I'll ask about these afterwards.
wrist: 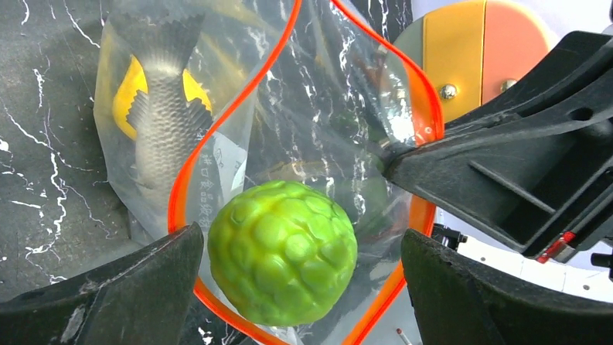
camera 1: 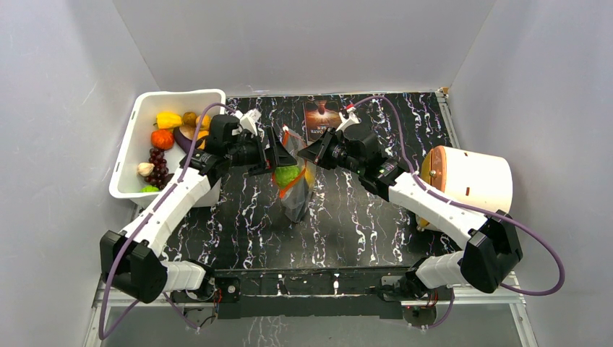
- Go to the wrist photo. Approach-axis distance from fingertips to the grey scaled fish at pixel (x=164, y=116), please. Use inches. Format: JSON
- {"value_in": 4.1}
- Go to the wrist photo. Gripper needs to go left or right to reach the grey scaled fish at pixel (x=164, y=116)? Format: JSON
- {"value": "left"}
